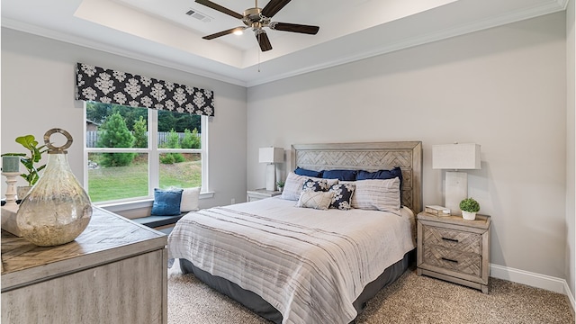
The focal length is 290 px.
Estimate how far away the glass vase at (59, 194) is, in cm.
95.5
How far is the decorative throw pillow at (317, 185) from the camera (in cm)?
360.5
